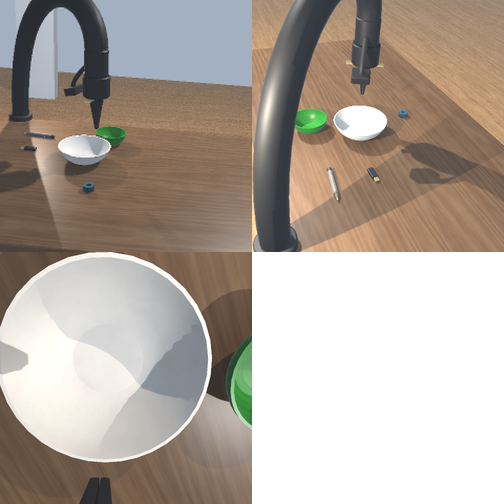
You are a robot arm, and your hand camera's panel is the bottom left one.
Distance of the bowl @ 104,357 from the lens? around 8.0 in
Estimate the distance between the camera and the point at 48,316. around 6.8 in
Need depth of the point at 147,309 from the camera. around 7.1 in
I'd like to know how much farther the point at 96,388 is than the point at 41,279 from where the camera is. around 2.7 in
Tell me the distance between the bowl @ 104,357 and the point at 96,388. around 1.3 in
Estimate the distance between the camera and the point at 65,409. around 7.9 in
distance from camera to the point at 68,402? around 8.0 in
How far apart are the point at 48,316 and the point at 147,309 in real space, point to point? around 3.3 in
